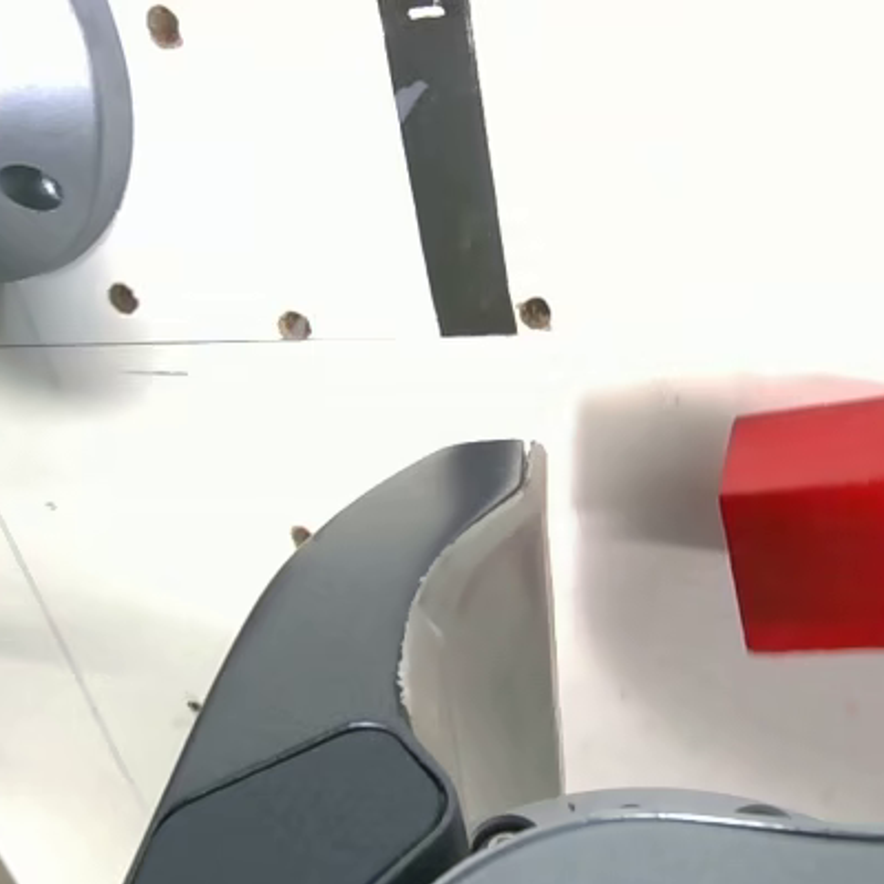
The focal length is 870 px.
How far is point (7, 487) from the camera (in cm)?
28.2
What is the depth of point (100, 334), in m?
0.240
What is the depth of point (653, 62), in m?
0.169
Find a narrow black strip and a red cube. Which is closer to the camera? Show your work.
Narrow black strip: at (447, 166), depth ~ 19.0 cm
Red cube: at (834, 524), depth ~ 16.7 cm
Depths: 16.7 < 19.0
Closer to the camera: red cube
